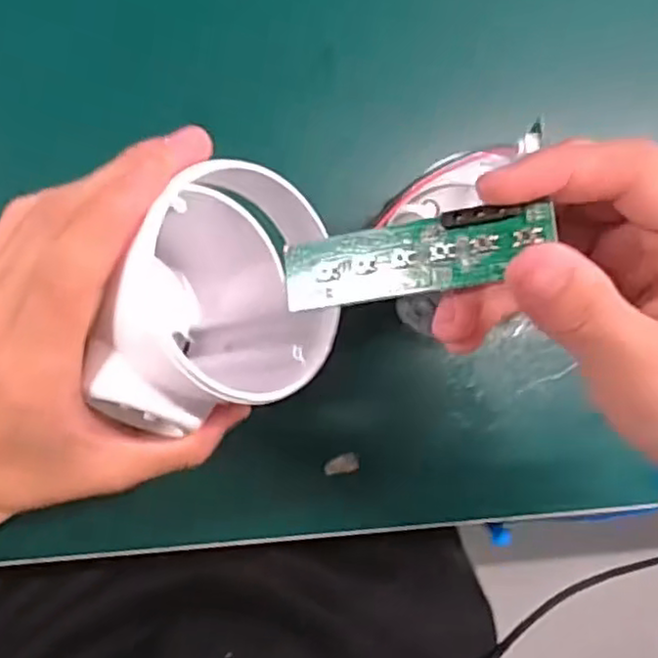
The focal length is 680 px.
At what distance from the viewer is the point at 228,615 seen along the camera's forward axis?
1.193 ft

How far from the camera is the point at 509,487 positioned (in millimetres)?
341

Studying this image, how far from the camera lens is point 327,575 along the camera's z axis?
368mm

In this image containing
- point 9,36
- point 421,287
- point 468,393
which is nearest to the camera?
point 421,287

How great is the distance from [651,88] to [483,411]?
0.798 feet

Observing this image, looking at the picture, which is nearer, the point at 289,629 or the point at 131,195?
the point at 131,195

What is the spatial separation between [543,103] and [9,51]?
342 mm

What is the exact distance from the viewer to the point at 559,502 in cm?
34.0

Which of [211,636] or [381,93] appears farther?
[381,93]

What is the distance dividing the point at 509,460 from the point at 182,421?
0.593 feet

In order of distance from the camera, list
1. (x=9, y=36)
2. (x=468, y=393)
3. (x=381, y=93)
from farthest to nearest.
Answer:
(x=381, y=93)
(x=9, y=36)
(x=468, y=393)

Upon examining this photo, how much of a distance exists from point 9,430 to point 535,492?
0.802 feet

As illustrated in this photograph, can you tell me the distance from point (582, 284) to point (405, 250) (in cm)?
5.1

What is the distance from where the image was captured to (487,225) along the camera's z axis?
191mm

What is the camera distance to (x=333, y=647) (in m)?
0.356

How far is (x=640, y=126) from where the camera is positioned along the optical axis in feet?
1.420

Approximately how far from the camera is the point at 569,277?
0.566 feet

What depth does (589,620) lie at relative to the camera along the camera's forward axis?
430mm

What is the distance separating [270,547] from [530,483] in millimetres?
145

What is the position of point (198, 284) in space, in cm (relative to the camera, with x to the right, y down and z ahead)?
(-5.9, -2.0, 31.1)

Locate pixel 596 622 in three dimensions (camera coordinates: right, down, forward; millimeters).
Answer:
(170, 186, 426)

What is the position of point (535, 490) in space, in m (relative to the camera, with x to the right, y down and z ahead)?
(0.104, 0.081, 0.341)

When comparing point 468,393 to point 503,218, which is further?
point 468,393
